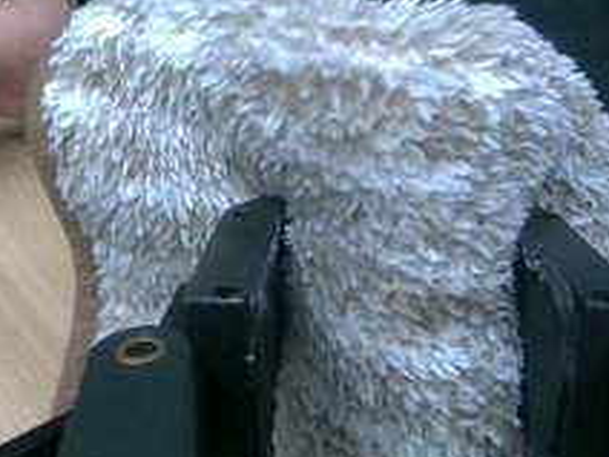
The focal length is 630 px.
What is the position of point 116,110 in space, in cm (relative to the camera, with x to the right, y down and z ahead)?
(-3.4, -2.1, 11.3)

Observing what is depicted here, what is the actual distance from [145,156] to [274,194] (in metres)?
0.026

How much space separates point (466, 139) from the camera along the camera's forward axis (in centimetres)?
8.9

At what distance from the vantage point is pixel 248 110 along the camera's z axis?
100 millimetres

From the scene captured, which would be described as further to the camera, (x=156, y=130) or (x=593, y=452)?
(x=156, y=130)

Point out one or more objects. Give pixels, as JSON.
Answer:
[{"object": "cloth", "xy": [363, 119]}]

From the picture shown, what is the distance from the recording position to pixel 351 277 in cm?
9.0

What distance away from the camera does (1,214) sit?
0.332 meters

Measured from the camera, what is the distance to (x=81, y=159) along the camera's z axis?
11.3 cm

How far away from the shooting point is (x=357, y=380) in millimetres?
89

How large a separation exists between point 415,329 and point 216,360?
0.030 m

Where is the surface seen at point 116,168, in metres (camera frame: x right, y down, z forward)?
(-0.033, -0.011, 0.112)

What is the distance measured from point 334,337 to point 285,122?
3.4cm

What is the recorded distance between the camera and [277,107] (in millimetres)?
98

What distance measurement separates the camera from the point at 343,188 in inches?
3.63

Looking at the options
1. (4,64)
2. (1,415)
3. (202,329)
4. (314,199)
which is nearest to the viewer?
(202,329)

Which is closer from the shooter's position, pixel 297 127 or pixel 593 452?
pixel 593 452
